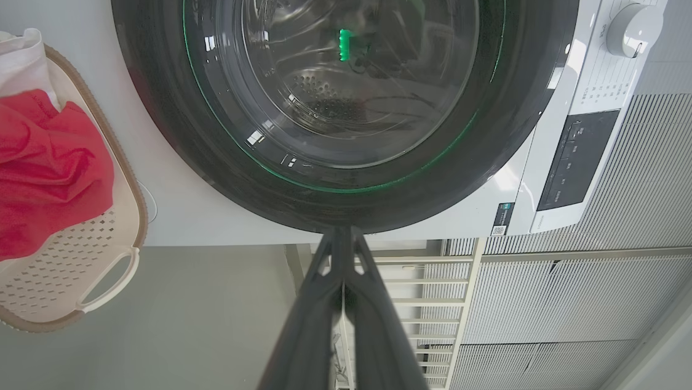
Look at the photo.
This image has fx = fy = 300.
> how far is it the control knob at 633,28 to the dark panel at 576,158
I need it in inches. Roughly is fine.
My estimate is 7 inches.
> What distance is the surface at 60,93 from the camera at? I need it in inches. Roughly is fine.
Depth: 14 inches.
> does the control knob at 633,28 sit closer to the lens than the dark panel at 576,158 does
yep
> Report the depth value at the surface at 221,91. I need it in inches. Roughly is fine.
Close to 15 inches.
